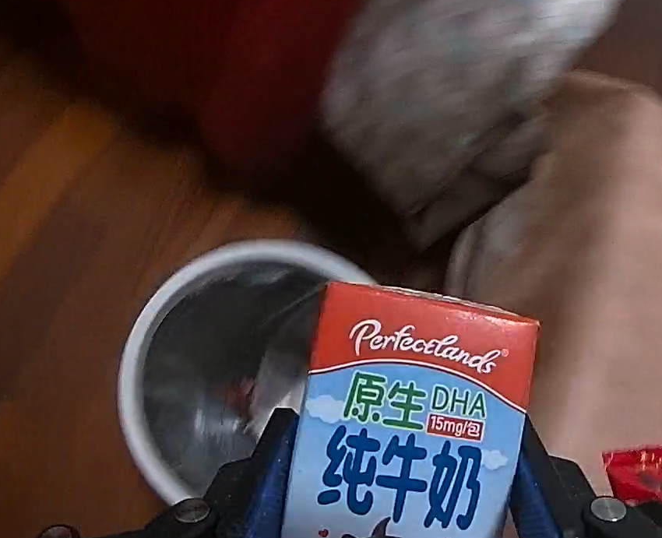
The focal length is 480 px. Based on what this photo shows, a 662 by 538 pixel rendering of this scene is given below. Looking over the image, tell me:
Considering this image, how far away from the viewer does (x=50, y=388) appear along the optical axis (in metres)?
0.586

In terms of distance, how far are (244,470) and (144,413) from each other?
30.9 centimetres

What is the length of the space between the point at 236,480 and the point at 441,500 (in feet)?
0.142

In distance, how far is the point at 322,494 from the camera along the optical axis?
9.4cm

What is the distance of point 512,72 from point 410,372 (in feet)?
1.292

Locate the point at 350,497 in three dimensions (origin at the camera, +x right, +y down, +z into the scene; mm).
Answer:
(3, 48, 93)

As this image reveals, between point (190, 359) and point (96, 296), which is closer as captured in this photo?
point (190, 359)

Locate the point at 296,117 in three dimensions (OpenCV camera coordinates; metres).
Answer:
(-0.047, -0.189, 0.579)

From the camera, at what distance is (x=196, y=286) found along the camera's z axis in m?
0.407

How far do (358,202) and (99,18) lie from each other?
521 mm

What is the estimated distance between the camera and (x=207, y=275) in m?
0.412

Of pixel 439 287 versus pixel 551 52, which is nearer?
pixel 551 52

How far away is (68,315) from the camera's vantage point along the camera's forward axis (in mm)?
630

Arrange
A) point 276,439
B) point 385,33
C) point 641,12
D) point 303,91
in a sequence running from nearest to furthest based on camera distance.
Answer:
point 276,439 < point 385,33 < point 303,91 < point 641,12

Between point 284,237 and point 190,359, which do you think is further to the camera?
point 284,237

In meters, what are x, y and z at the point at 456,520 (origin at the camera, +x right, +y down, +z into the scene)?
(0.025, 0.054, 0.089)

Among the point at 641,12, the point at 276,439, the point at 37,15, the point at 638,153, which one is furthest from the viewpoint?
the point at 641,12

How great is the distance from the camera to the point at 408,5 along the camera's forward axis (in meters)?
0.414

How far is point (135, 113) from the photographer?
0.773m

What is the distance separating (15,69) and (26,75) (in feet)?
0.147

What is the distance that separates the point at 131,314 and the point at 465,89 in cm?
52.9

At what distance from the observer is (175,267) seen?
689 mm

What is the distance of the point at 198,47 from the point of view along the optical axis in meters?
0.552
